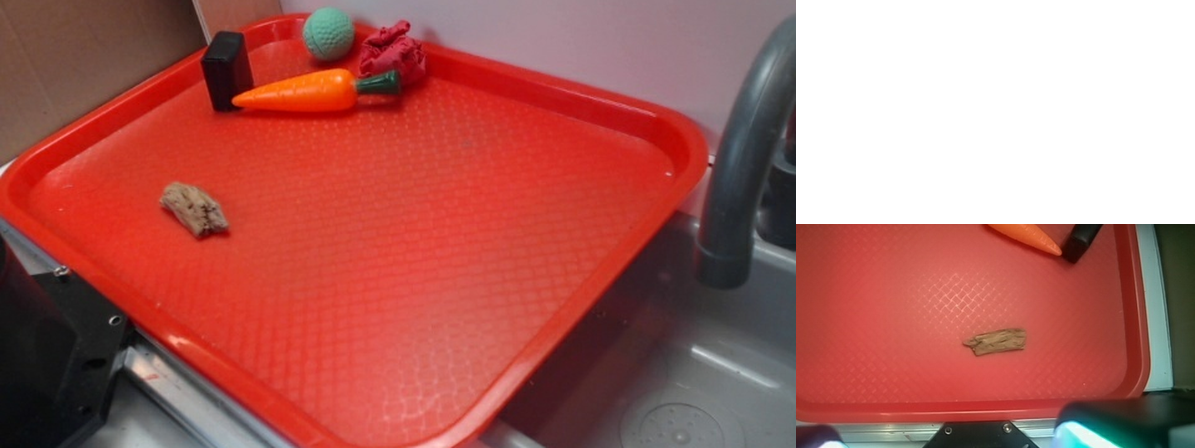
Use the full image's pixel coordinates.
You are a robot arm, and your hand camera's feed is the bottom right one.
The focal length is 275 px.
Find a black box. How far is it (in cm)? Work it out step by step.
Location: (1084, 233)
Edges: (1073, 228), (1092, 240)
Size in the image = √((1092 − 1073)² + (240 − 228)²) = 22 px
Real size ≈ 2.2 cm
Distance from the camera = focal length × real size / size in the image = 275 × 2.2 / 22 = 27.5 cm
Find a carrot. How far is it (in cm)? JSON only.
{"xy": [1017, 225], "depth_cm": 28.5}
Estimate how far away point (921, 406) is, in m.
0.282
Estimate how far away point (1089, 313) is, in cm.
30.0
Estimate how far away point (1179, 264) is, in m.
0.286
